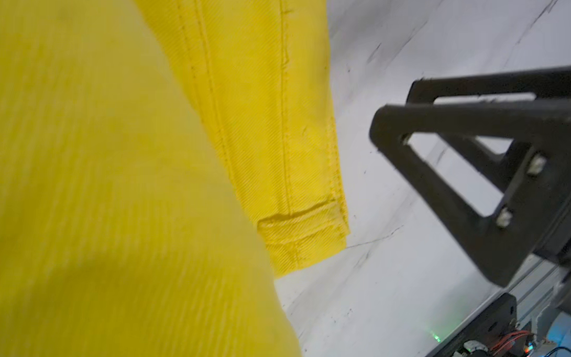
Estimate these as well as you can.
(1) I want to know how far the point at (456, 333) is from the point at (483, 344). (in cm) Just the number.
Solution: 3.6
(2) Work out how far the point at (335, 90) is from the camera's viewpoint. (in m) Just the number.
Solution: 0.227
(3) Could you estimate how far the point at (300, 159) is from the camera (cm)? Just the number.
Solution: 20.3
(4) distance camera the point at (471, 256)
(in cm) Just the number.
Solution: 14.1
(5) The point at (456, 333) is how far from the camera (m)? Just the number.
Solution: 0.378
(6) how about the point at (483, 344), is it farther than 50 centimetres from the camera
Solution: No
